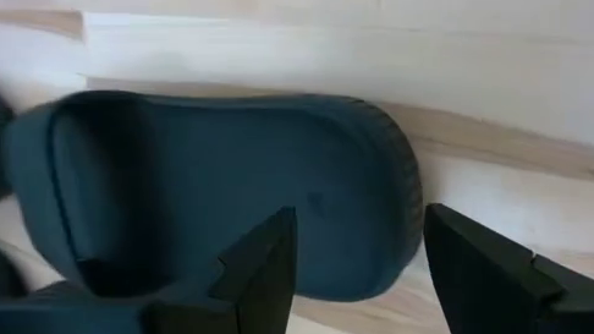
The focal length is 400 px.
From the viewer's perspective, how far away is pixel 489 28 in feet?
0.41

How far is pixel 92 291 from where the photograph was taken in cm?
17.2

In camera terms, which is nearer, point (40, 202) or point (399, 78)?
point (399, 78)

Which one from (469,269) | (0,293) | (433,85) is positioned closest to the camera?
(469,269)

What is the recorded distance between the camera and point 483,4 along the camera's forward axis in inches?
4.95

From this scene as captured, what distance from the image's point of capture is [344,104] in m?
0.13

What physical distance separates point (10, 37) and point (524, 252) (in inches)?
12.14

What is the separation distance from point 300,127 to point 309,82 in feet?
0.09

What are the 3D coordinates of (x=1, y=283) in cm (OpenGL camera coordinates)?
(-21.8, -8.6, -31.1)

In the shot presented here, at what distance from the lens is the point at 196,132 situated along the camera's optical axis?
17.3 cm

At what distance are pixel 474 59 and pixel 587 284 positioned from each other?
0.09 meters

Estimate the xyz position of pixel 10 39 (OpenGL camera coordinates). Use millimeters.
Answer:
(-181, 81, -261)

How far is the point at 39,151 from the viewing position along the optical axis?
0.16 meters

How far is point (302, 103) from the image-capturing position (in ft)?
0.45

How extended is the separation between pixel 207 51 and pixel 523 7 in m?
0.13

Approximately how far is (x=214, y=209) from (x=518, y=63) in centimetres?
13.4

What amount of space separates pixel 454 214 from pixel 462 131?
0.05 m

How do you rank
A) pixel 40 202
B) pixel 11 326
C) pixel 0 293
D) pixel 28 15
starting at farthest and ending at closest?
1. pixel 0 293
2. pixel 28 15
3. pixel 40 202
4. pixel 11 326

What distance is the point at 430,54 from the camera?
0.451 ft

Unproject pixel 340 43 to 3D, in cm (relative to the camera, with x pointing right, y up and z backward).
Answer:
(1.7, 4.9, -15.3)

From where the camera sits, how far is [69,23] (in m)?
0.23

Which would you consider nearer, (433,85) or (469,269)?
(469,269)

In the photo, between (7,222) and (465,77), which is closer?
(465,77)
